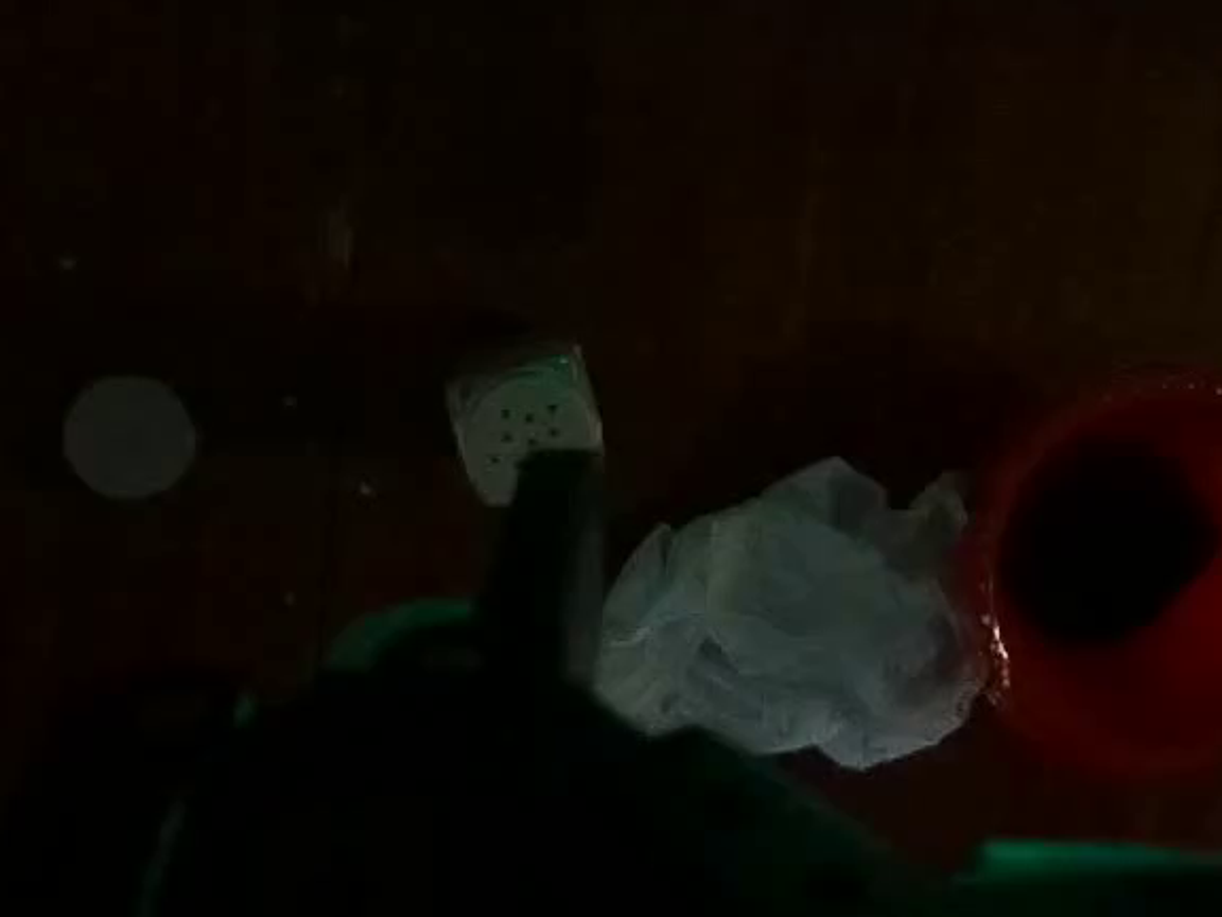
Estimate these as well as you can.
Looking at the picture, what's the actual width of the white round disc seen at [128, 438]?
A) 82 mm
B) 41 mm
B) 41 mm
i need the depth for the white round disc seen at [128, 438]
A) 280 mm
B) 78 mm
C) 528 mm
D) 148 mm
C) 528 mm
